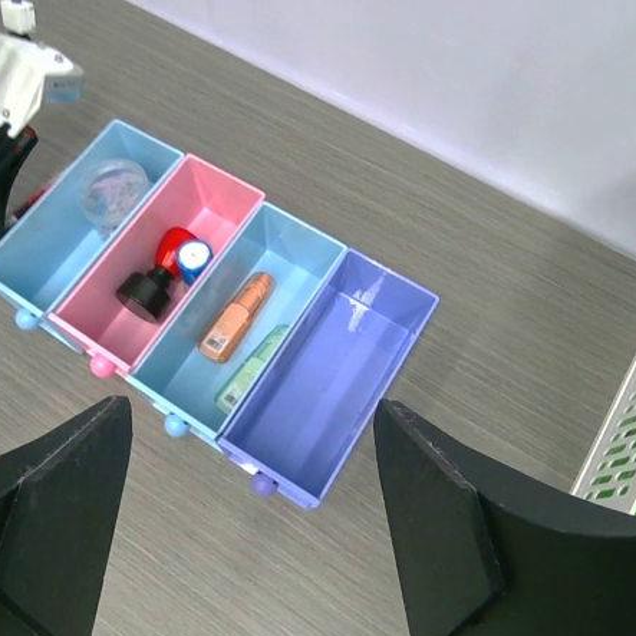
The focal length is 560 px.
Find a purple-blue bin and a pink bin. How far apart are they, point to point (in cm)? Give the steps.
Purple-blue bin: pixel (292, 434), depth ~ 42.7 cm
Pink bin: pixel (203, 200), depth ~ 48.5 cm
Gap across the image ~ 20.6 cm
Depth gap = 48.5 - 42.7 = 5.8 cm
Total distance = sqrt(gap across the image**2 + depth gap**2) = sqrt(20.6**2 + 5.8**2) = 21.4 cm
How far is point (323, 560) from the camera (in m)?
0.401
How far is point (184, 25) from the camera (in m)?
0.579
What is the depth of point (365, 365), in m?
0.443
